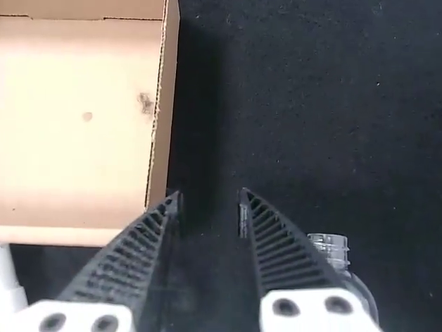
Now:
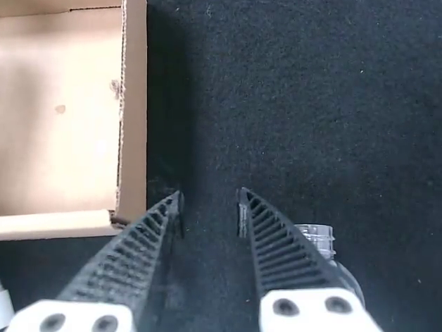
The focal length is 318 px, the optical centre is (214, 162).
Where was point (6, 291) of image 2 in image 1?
[22, 288]
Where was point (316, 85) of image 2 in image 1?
[332, 96]
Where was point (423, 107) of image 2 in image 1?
[438, 121]
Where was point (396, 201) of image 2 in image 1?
[410, 213]
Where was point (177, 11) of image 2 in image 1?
[197, 19]
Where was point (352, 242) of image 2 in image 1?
[365, 253]
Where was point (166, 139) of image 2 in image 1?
[183, 145]
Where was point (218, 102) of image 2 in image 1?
[235, 110]
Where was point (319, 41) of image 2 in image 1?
[336, 53]
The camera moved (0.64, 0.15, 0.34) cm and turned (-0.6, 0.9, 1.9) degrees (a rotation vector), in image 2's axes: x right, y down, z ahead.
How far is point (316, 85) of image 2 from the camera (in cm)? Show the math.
Same point in image 1: (332, 96)
Lens distortion: small
Without the rotation = (332, 96) rotated by (0.6, -0.9, -1.9) degrees = (324, 89)
Parallax in x = 324 - 316 = 8 px, too small to triangulate
Depth by eye ≈ 18.9 cm
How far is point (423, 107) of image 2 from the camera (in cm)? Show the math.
Same point in image 1: (438, 121)
Lens distortion: small
Without the rotation = (438, 121) rotated by (0.6, -0.9, -1.9) degrees = (429, 111)
Parallax in x = 429 - 423 = 6 px, too small to triangulate
Depth by eye ≈ 18.0 cm
